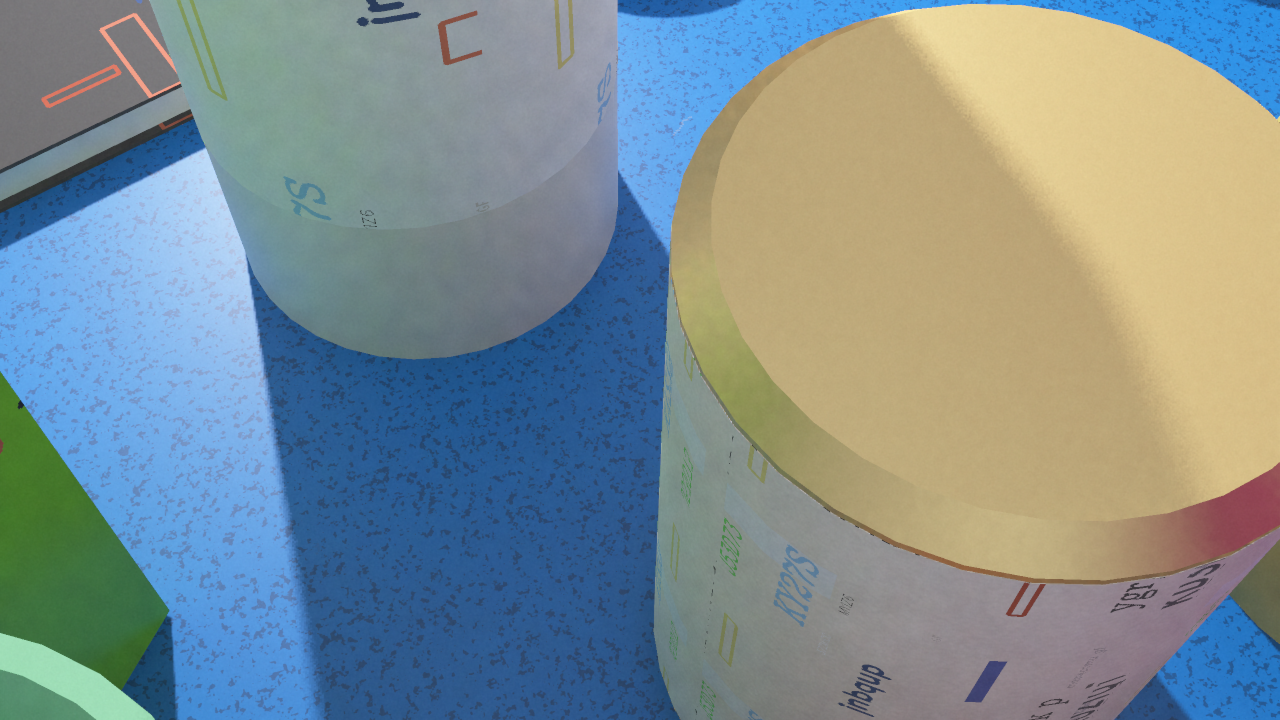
The estimated depth of point (1130, 244) from the camera is 14.4 centimeters.
Judging by eye, the can seen at (965, 373) is 13.6 centimeters from the camera.
Point (317, 330) appears at a camera distance of 26.7 centimeters.
Judging by eye, point (1048, 283) is 14.2 centimeters from the camera.
The Euclidean distance from the can seen at (965, 373) to point (1048, 283) measures 1.4 centimeters.
Along the camera's viewing axis, point (356, 150) is 21.6 centimeters out.
The camera is separated from point (972, 81) by 15.6 centimeters.
